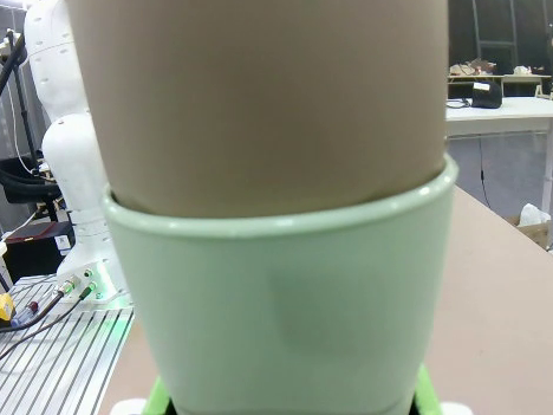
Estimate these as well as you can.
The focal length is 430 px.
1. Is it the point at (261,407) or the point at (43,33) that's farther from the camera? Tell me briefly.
Farther: the point at (43,33)
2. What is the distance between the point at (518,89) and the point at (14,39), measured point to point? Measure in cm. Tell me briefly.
About 682.0cm apart.
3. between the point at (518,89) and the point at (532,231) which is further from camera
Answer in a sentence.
The point at (518,89) is farther.
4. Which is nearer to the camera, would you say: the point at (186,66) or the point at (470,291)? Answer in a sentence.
The point at (186,66) is in front.
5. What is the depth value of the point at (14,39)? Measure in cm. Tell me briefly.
Approximately 202.5cm.
